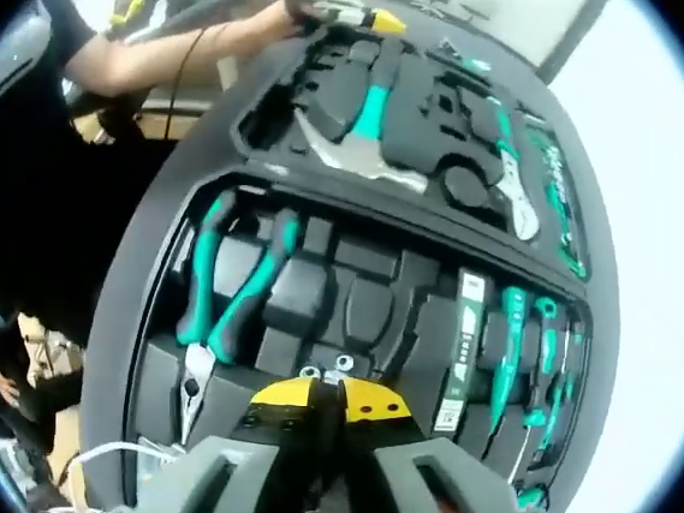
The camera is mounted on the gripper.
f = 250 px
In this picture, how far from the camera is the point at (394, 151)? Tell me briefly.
Close to 16.9 cm.

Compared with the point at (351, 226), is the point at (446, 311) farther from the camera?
Nope

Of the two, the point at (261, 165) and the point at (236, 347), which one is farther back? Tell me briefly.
The point at (261, 165) is the more distant one.

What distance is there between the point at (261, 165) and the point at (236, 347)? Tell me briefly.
About 10.8 cm apart.

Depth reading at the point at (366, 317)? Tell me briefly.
I'd estimate 14.2 cm.

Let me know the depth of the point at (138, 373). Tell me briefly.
9.8 cm or so.

